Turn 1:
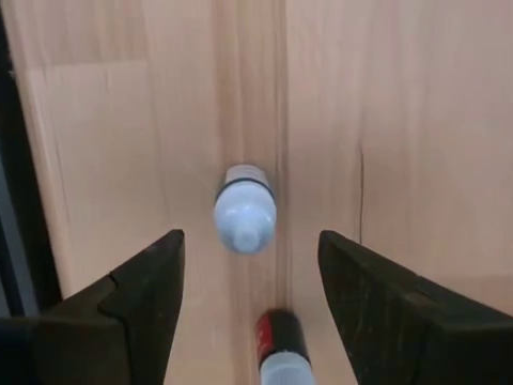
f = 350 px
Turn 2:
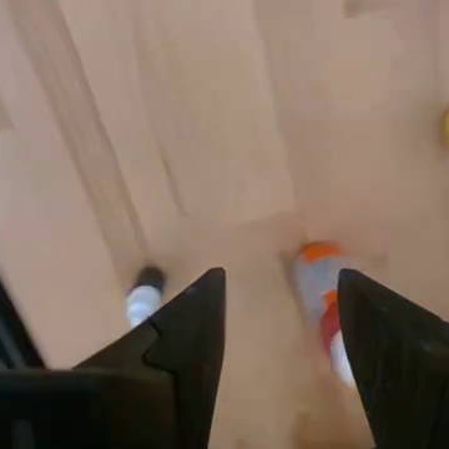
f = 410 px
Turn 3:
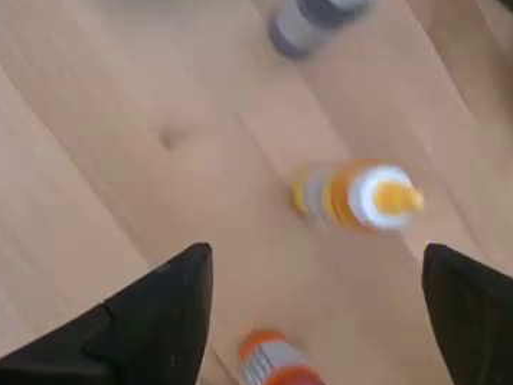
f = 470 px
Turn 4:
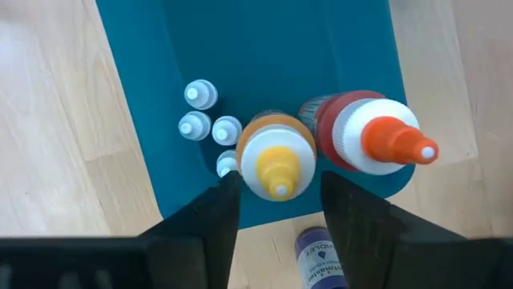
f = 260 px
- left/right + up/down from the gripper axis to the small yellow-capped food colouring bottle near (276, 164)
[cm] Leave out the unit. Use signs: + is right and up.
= [-0.4, 2.1]
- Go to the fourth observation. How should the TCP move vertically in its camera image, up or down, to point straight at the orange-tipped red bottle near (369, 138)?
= up
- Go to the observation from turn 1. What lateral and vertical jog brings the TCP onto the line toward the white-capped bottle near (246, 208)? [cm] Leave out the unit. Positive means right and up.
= [-0.5, 2.2]
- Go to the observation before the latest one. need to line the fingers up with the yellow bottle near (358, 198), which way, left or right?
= right
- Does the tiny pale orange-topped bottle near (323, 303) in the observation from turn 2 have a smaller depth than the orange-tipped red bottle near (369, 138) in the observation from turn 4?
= no
